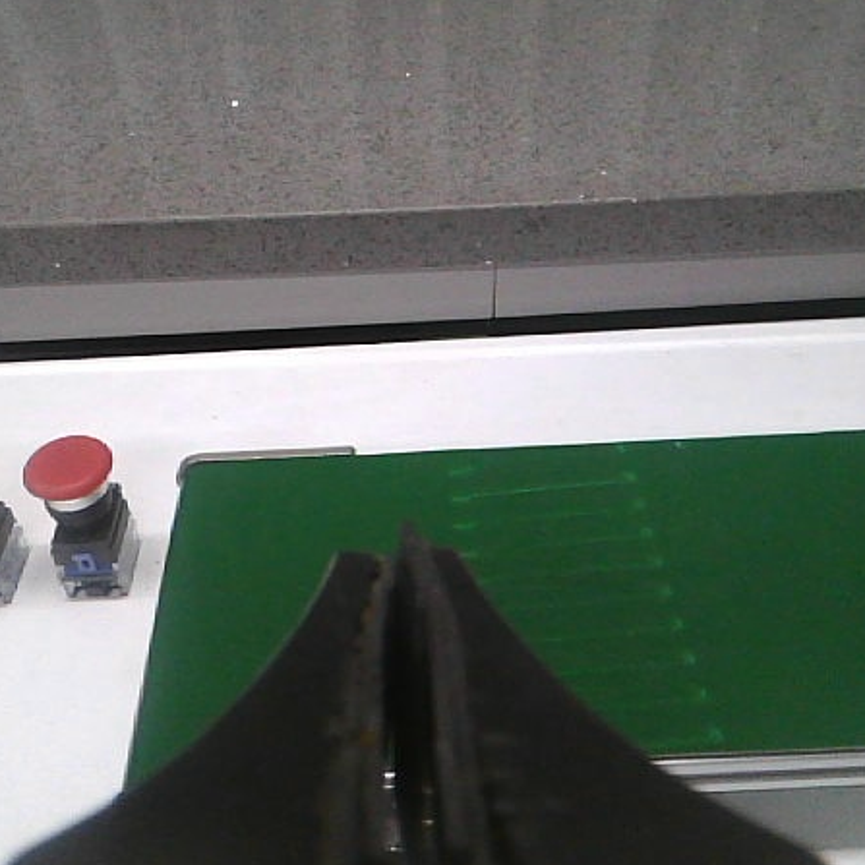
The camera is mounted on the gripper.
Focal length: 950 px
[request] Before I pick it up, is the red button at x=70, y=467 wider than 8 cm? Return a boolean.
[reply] False
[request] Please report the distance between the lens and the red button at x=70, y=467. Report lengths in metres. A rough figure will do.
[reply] The z-distance from the camera to the red button at x=70, y=467 is 0.42 m.
